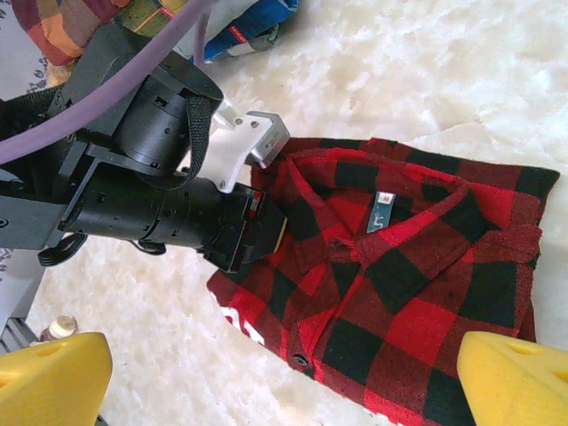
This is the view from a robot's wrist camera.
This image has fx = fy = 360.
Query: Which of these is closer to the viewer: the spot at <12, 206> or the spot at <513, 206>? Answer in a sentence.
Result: Of the spot at <12, 206> and the spot at <513, 206>, the shallower in depth is the spot at <12, 206>.
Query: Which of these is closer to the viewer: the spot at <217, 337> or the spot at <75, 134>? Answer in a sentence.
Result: Of the spot at <217, 337> and the spot at <75, 134>, the shallower in depth is the spot at <75, 134>.
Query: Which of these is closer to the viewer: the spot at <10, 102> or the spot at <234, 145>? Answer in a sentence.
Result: Of the spot at <10, 102> and the spot at <234, 145>, the shallower in depth is the spot at <10, 102>.
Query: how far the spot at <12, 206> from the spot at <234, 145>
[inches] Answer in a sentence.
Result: Measured in 3D, the distance from the spot at <12, 206> to the spot at <234, 145> is 6.1 inches.
